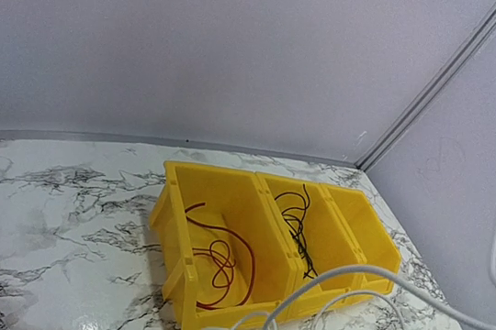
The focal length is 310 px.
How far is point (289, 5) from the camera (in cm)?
37.1
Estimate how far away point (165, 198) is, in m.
0.311
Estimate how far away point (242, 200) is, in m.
0.378
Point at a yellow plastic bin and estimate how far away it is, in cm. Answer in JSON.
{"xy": [235, 205], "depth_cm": 38.8}
